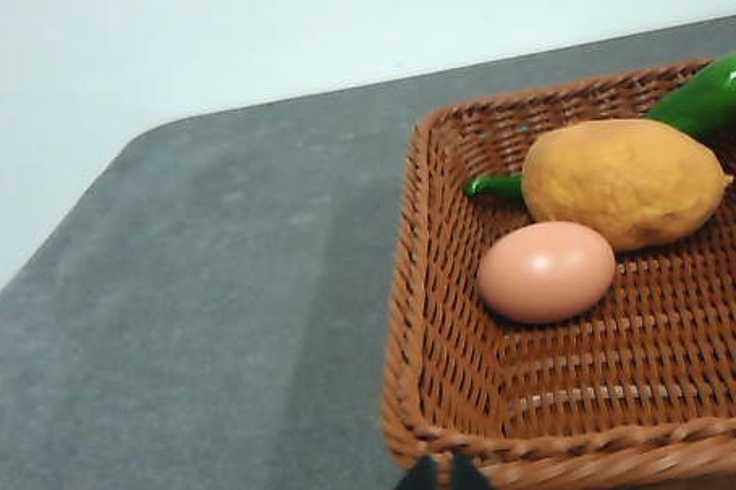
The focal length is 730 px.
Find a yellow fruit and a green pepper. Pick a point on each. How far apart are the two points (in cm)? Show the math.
Yellow fruit: at (631, 178), depth ≈ 32.2 cm
Green pepper: at (731, 84), depth ≈ 35.9 cm
Difference in the image plane ≈ 7.7 cm
Depth difference = 35.9 − 32.2 = 3.7 cm
Total distance = √(difference in the image plane² + depth difference²) = √(7.7² + 3.7²) = 8.5 cm
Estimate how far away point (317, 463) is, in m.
0.29
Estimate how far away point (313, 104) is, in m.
0.68
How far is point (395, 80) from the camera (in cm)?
70.0
